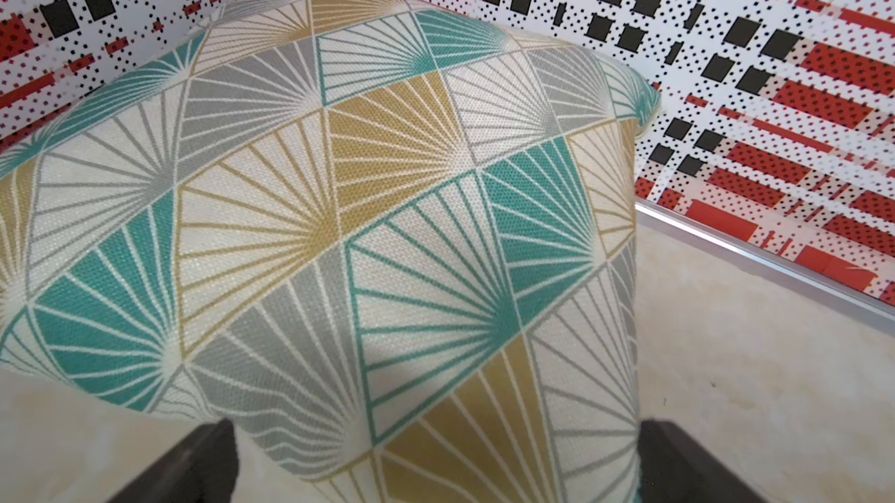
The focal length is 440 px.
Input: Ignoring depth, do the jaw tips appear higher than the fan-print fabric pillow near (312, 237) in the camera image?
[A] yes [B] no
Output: B
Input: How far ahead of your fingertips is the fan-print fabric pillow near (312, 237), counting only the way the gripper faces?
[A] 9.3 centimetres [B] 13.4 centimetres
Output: A
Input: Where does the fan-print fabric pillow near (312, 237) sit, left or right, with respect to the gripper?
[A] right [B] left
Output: B
